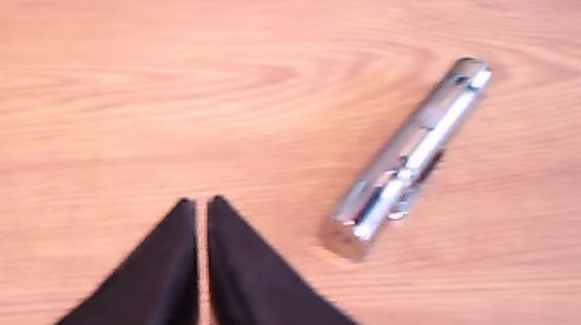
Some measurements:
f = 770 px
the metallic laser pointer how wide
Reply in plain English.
The real width of the metallic laser pointer is roughly 0.7 inches.
